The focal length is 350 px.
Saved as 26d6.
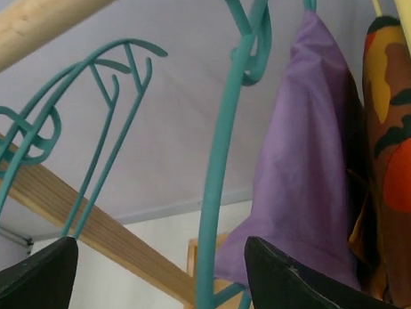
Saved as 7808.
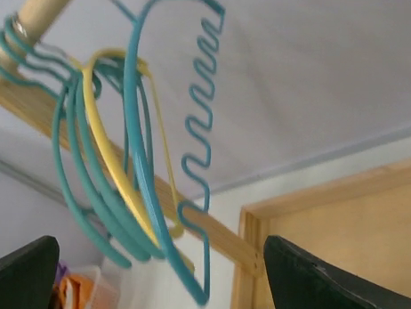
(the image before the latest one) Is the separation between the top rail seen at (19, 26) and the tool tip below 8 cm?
Nope.

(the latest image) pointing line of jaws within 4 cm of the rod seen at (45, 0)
Nope.

